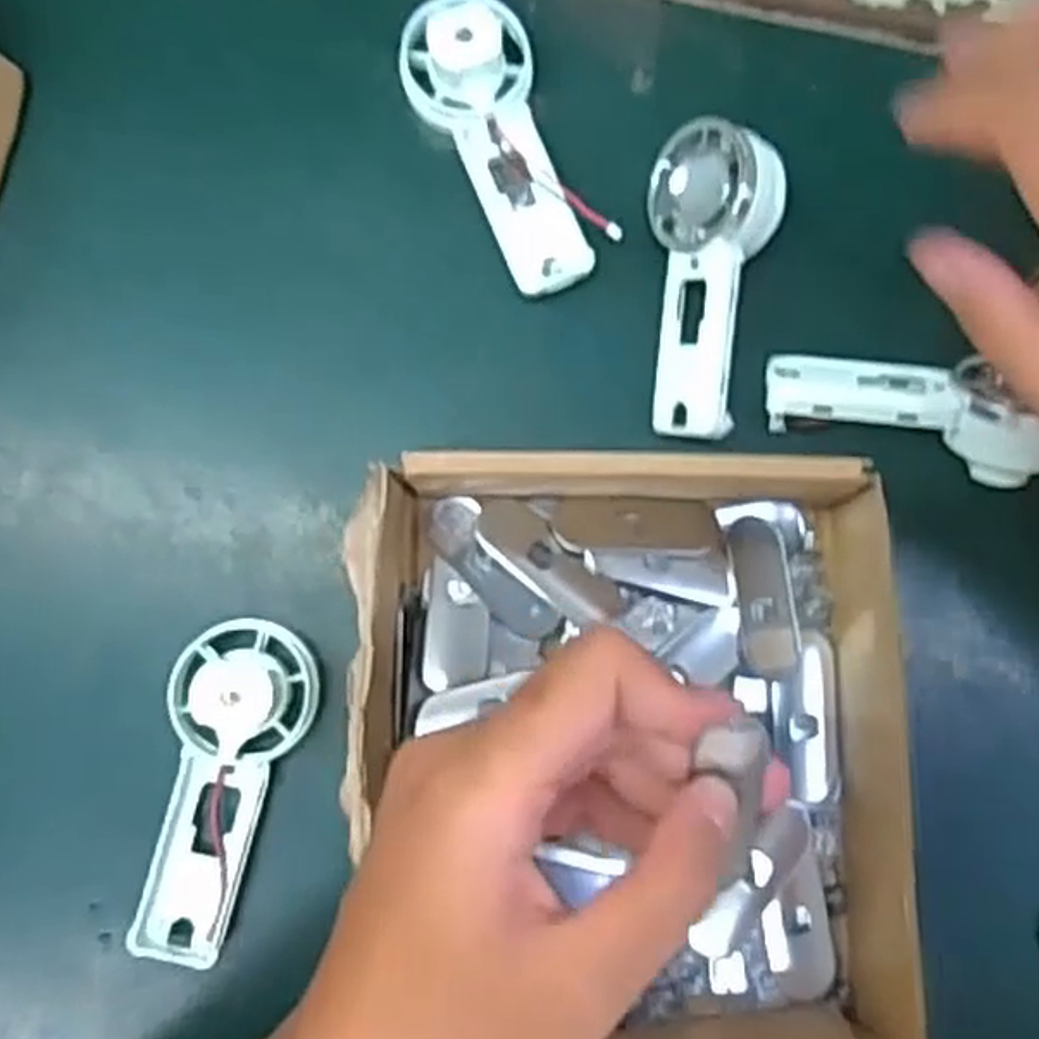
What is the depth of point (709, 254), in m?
0.322
